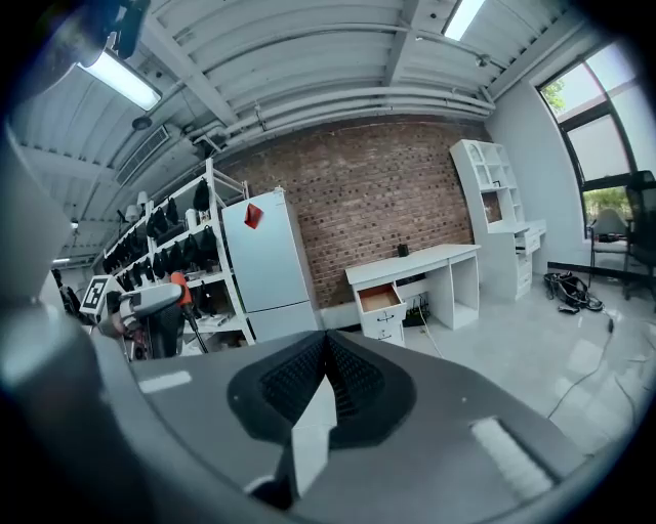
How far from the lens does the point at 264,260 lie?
1078mm

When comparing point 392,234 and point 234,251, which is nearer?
point 234,251

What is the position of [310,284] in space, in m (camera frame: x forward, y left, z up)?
(1.387, 0.170, -0.253)

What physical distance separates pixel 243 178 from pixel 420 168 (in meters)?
2.19

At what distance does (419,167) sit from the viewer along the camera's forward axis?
1582 millimetres

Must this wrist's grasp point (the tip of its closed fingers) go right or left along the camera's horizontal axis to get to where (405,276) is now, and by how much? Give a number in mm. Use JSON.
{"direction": "right", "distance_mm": 605}

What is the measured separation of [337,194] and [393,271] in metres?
1.03

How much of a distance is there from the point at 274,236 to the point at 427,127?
2.43 meters

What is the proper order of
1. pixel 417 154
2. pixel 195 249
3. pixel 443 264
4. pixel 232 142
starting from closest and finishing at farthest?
pixel 195 249, pixel 443 264, pixel 232 142, pixel 417 154

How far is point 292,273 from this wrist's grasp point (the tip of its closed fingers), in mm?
1012

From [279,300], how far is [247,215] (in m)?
0.67

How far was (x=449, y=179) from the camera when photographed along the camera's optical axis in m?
1.58

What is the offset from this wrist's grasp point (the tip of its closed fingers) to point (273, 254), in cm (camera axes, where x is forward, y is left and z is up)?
(96.8, 39.3, 6.7)

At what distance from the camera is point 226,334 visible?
1.44 metres

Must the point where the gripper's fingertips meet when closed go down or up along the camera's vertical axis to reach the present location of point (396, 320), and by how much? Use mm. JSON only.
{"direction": "down", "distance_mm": 402}

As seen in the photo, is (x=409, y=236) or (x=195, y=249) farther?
(x=409, y=236)

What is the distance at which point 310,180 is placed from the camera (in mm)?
1640

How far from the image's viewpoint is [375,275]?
3.762 ft

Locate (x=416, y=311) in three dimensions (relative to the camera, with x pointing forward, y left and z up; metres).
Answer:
(1.626, -1.039, -0.656)

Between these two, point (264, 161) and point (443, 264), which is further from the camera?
point (264, 161)

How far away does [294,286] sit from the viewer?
42.92 inches

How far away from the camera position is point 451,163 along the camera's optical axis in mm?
1554

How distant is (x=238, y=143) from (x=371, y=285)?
6.944 feet

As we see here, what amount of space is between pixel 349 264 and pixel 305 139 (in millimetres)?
1590

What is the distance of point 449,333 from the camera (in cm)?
113.0

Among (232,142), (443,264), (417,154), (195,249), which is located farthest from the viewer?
(417,154)

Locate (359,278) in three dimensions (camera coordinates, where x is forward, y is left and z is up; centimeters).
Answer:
(116.8, -23.5, -17.4)
